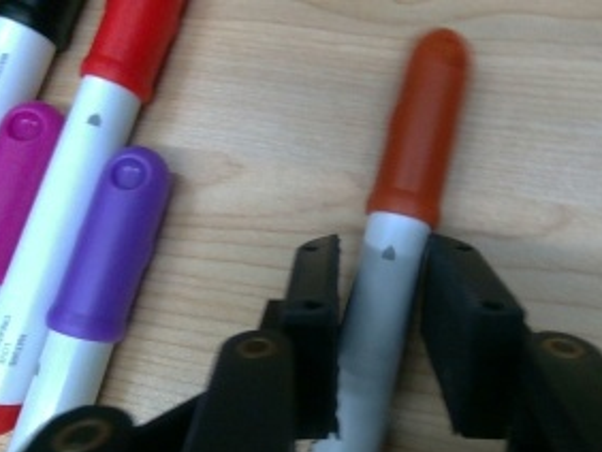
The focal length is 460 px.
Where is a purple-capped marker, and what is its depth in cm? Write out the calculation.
Location: (116, 244)
Endpoints: (56, 298), (125, 322)
Size in the image = √((125 - 56)² + (322 - 298)²) = 73 px
Actual size ≈ 1.6 cm
Depth = focal length · actual size / size in the image = 460 · 1.6 / 73 = 10.1 cm
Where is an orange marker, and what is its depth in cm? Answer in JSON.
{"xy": [404, 199], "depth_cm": 10.6}
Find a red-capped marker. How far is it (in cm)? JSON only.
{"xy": [139, 24], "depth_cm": 11.7}
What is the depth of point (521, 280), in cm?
11.0
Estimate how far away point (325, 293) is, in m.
0.077
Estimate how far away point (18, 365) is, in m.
0.107
